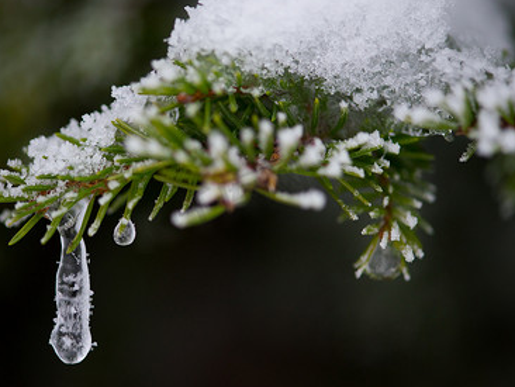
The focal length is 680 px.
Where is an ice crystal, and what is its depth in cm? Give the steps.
Position in the image: (72, 294)
Opposite edges: (71, 363), (78, 203)
Apparent size = √((78 − 71)² + (363 − 203)²) = 160 px
Physical size ≈ 4.1 cm
Depth = focal length × physical size / apparent size = 680 × 4.1 / 160 = 17.4 cm
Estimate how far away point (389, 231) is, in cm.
15.1
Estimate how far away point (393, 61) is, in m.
0.151
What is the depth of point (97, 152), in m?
0.155
